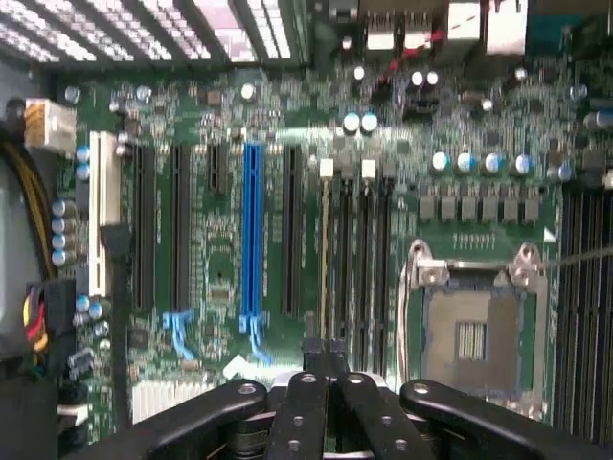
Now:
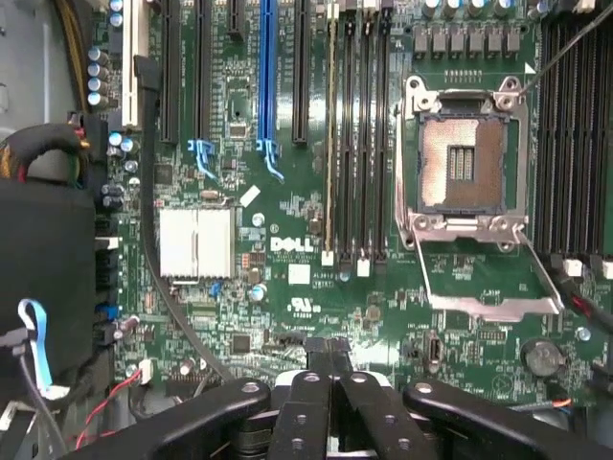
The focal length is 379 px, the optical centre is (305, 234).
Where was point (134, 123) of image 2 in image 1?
[102, 292]
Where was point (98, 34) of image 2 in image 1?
[64, 181]
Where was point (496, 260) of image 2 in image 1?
hidden
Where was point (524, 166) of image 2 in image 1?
[542, 344]
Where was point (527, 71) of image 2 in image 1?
[546, 238]
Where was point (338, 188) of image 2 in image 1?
hidden
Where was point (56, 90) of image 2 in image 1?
[14, 257]
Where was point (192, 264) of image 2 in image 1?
hidden
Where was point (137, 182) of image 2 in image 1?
[108, 346]
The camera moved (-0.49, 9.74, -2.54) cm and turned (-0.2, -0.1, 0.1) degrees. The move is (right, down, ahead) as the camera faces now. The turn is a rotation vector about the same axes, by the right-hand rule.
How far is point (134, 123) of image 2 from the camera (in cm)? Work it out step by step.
Same point in image 1: (102, 292)
Lens distortion: small
With the camera's turn undone = (102, 292) rotated by (0.2, 0.1, -0.1) degrees = (103, 291)
Parallax in y = 291 - 123 = 168 px
Pixels from centre = 291 - 234 = 57 px
Depth = (focal length * move down - pixels from centre * move ahead) / parallax = (379 * 9.74 - 57 * (-2.54)) / 168 = (3691.46 - (-144.78)) / 168 = 3836.24 / 168 = 22.8 cm
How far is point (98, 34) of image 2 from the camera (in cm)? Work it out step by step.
Same point in image 1: (64, 181)
Lens distortion: small
With the camera's turn undone = (64, 181) rotated by (0.2, 0.1, -0.1) degrees = (65, 180)
Parallax in y = 180 - 34 = 146 px
Pixels from centre = 180 - 234 = -54 px
Depth = (focal length * move down - pixels from centre * move ahead) / parallax = (379 * 9.74 - (-54) * (-2.54)) / 146 = (3691.46 - 137.16) / 146 = 3554.3 / 146 = 24.3 cm
